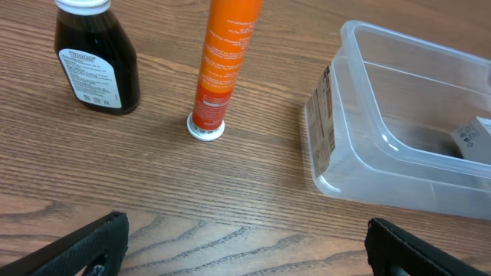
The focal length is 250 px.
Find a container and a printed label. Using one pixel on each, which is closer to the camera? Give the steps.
Container: at (411, 88), depth ~ 26.5 cm
Printed label: at (89, 70), depth ~ 17.0 cm
Depths: 17.0 < 26.5
Answer: printed label
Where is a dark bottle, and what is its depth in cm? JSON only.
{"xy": [94, 50], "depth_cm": 15.7}
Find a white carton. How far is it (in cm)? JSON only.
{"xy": [471, 136], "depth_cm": 28.7}
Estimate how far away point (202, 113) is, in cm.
20.0
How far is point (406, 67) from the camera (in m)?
0.24
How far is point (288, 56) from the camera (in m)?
0.33
